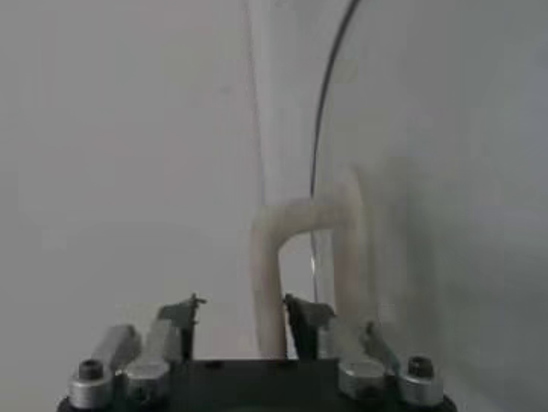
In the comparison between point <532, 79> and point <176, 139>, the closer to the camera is point <532, 79>.
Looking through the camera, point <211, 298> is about 49 cm away.
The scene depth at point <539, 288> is 16 cm.
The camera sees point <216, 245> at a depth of 49 cm.
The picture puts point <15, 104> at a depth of 43 cm.
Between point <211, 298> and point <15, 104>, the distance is 26 cm.
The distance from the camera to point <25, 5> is 43 cm.
